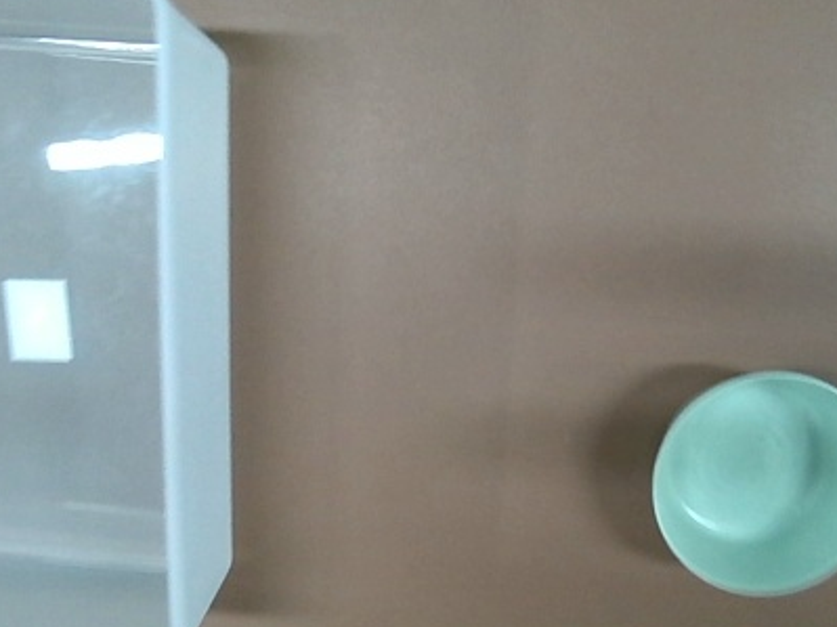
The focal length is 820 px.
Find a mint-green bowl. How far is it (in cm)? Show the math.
Pixel: (768, 483)
Edges: (769, 372), (769, 594)
Size in the image = 594 - 372 = 222 px
Physical size ≈ 12.2 cm
Depth = focal length * physical size / size in the image = 820 * 12.2 / 222 = 45.1 cm
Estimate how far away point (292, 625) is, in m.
0.50
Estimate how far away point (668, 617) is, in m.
0.49
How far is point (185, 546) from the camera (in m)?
0.40
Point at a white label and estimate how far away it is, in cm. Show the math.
Pixel: (32, 303)
Edges: (34, 279), (41, 361)
Size in the image = sqrt((41 - 34)^2 + (361 - 279)^2) = 82 px
Physical size ≈ 4.6 cm
Depth = focal length * physical size / size in the image = 820 * 4.6 / 82 = 46.0 cm
